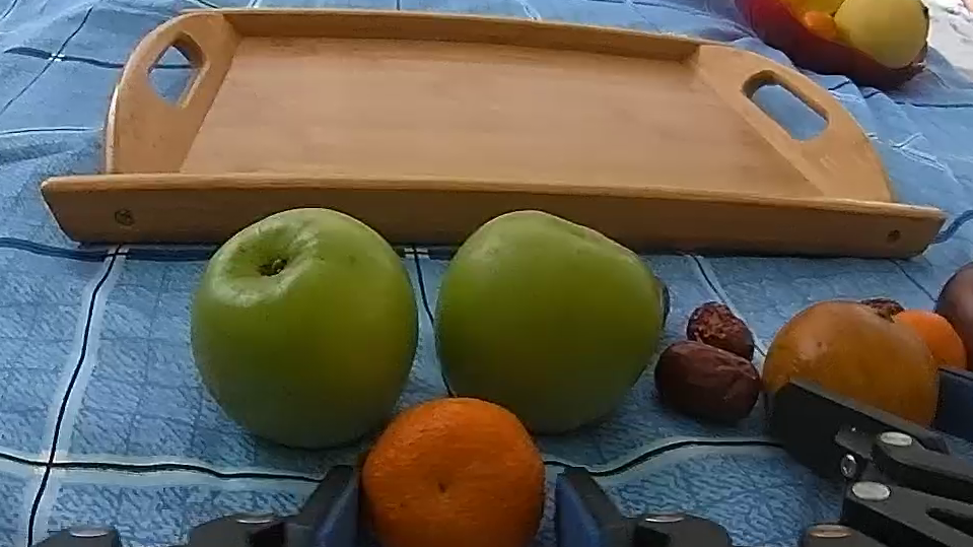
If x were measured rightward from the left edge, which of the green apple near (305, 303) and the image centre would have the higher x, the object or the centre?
the centre

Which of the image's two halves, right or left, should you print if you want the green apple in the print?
left

